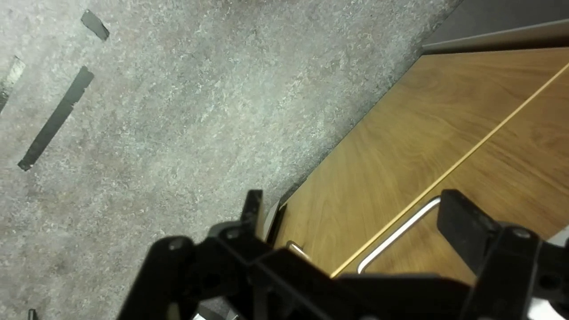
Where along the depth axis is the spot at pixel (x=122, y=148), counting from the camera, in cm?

115.1 cm

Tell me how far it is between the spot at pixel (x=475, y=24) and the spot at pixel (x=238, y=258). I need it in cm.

62.7 cm

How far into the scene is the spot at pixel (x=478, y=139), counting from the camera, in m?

0.331 m

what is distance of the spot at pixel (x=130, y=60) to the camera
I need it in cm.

105.5 cm

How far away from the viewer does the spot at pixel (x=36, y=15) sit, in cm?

105.5 cm

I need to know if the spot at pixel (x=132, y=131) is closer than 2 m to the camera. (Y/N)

Y

